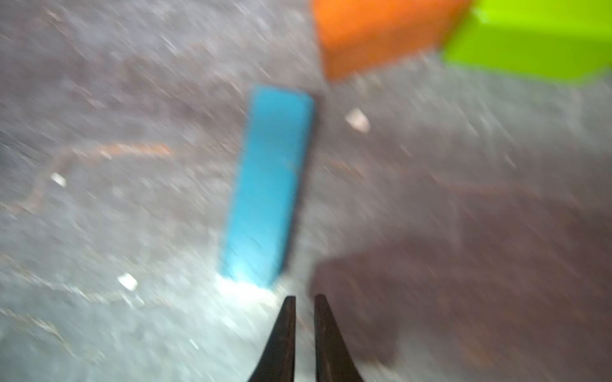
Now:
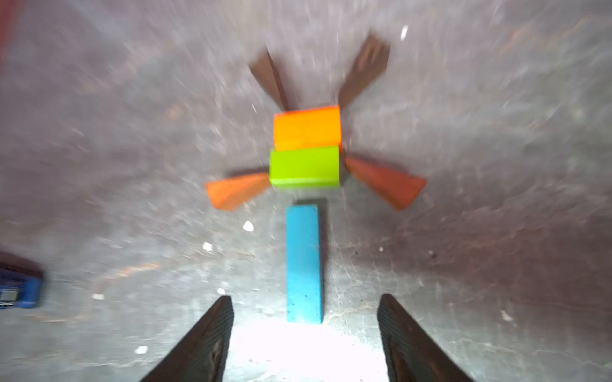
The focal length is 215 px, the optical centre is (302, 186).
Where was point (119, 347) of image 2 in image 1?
[90, 268]
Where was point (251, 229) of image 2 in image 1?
[362, 126]
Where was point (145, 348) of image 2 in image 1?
[134, 280]
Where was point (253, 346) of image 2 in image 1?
hidden
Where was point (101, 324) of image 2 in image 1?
[61, 225]
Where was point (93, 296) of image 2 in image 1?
[51, 177]
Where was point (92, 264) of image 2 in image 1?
[53, 123]
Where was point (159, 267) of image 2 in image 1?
[173, 155]
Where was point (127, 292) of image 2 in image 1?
[111, 183]
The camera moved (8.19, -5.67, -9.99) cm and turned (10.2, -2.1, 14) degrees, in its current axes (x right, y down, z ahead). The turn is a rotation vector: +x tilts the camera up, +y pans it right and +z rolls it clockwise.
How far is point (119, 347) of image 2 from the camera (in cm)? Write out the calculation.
In image 1: (90, 268)
Lens distortion: small, but non-square pixels can throw off triangulation
Depth ≈ 22.3 cm
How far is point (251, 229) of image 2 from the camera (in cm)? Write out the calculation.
In image 1: (362, 126)
Lens distortion: small
With the camera's turn undone = (362, 126) rotated by (-10.2, 2.1, -14) degrees = (357, 152)
Disparity in x = 357 - 251 = 106 px
Pixels from centre = 357 - 302 = 55 px
Depth = (focal length · move right - pixels from centre · move ahead) / disparity = (215 · 8.19 - 55 · (-9.99)) / 106 = (1760.85 - (-549.45)) / 106 = 2310.3 / 106 = 21.8 cm
